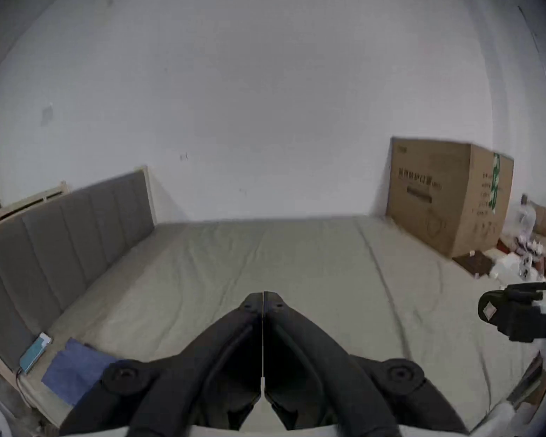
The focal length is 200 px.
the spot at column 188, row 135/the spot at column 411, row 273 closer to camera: The spot at column 411, row 273
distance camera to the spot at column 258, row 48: 84.2 centimeters
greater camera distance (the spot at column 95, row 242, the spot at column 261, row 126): The spot at column 261, row 126
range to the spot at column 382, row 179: 115.0 centimeters
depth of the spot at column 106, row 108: 87.9 centimeters
